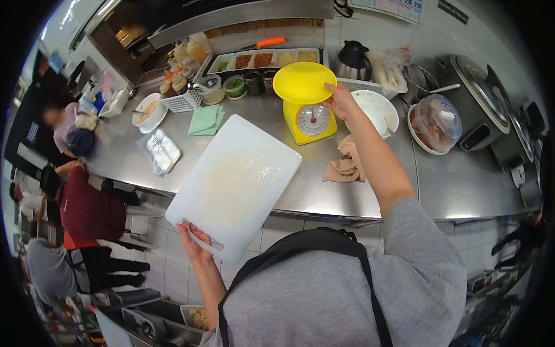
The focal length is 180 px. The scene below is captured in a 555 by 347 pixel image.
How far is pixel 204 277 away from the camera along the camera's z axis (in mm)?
344

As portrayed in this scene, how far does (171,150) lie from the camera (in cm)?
59.3

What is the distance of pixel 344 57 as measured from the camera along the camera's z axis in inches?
19.58

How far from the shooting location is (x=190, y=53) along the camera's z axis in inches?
22.72

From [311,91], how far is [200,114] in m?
0.450

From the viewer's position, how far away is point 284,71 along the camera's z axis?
0.424 metres

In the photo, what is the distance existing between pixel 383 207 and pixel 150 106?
3.243ft

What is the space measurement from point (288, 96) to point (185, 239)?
1.392 ft

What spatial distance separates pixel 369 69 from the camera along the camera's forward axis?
0.453m

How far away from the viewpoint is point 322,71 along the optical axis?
1.347 ft

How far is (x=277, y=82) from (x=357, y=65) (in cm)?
31.1

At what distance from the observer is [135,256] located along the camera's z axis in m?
1.302

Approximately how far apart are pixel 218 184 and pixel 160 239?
147.5cm

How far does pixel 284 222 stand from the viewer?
1.294 metres

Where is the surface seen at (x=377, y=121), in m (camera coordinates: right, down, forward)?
(0.303, -0.161, 0.475)

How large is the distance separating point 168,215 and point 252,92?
530mm

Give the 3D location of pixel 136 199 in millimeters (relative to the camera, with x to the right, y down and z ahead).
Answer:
(-1572, 284, 1543)

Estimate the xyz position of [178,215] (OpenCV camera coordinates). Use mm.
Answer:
(-238, 100, 378)
